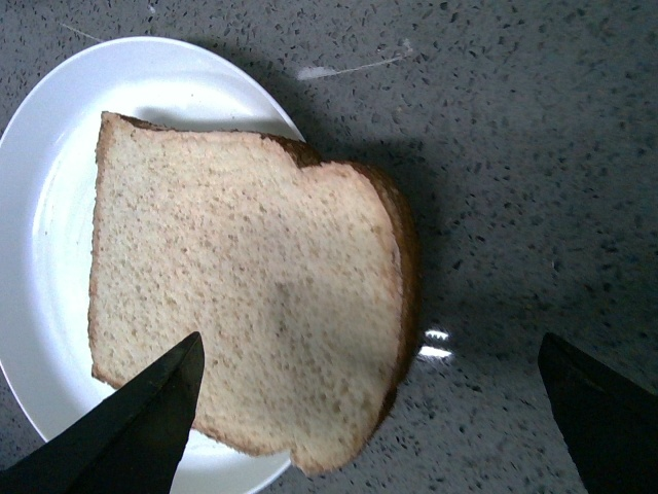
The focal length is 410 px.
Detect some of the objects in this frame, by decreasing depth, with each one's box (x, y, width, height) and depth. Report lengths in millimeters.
1. white plate: [0, 37, 301, 457]; 188 mm
2. bread slice: [88, 112, 330, 362]; 118 mm

